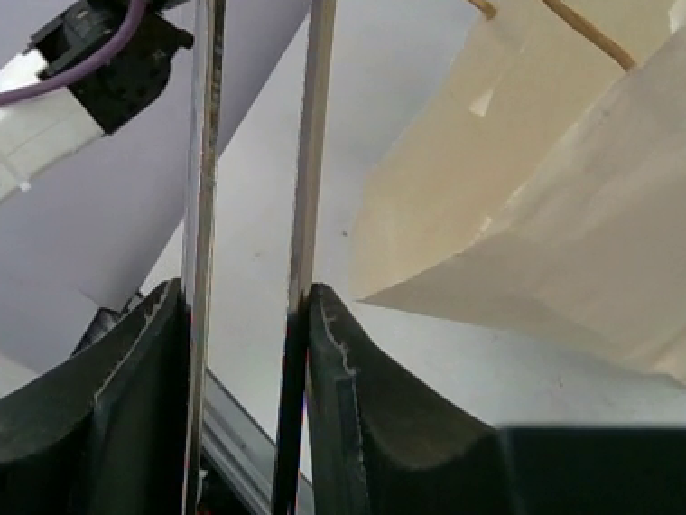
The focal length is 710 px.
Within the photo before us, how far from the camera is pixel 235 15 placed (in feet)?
2.87

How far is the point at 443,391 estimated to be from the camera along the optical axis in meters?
0.61

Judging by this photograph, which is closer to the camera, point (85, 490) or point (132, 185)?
point (85, 490)

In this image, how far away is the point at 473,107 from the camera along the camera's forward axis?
32.5cm

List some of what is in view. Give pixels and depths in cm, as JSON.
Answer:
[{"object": "bag", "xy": [656, 172], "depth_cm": 30.8}]

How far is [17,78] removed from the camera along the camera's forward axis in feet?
1.34

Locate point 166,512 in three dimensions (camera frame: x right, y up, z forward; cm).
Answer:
(-2.9, -4.2, 11.8)

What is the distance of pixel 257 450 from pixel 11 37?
1.645 feet

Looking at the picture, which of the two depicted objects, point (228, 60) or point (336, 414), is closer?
point (336, 414)

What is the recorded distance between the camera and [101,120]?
1.394 ft

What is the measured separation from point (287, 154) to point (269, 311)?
0.620 feet

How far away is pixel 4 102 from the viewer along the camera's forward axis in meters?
0.40

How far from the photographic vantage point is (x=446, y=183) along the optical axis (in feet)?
1.07

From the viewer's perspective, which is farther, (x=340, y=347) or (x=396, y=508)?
(x=340, y=347)

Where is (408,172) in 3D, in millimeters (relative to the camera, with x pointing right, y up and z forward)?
(30, 39, 329)

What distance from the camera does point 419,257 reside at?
32.3 cm

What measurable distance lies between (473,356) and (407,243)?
1.007 ft

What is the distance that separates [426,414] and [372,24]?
2.555 ft
